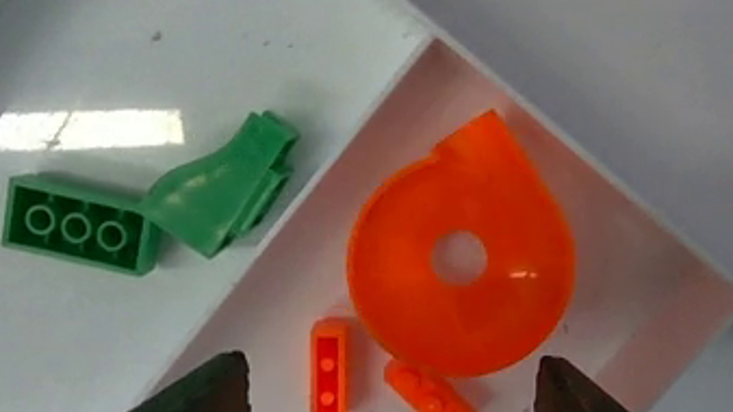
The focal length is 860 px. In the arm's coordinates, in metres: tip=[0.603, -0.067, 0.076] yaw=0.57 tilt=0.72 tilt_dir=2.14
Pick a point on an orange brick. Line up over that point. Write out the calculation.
Orange brick: at (436, 402)
Spot straight below the gripper: (396, 328)
Error right in the picture: about 0.008 m
Error up in the picture: about -0.018 m
Picture right, in the arm's axes = (cos(yaw), sin(yaw)) = (cos(0.57), sin(0.57)) = (0.842, 0.540)
Picture up, in the arm's axes = (-sin(yaw), cos(yaw)) = (-0.540, 0.842)
Move = error right * picture right + error up * picture up = 0.008 * (0.842, 0.540) + (-0.018) * (-0.540, 0.842) = (0.016, -0.011) m
New position = tip + move = (0.603, -0.067) + (0.016, -0.011) = (0.619, -0.078) m
Length of the move = sqrt(0.016^2 + (-0.011)^2) = 0.019 m
Lined up before the move (within 0.02 m)? 0.019 < 0.02, so yes
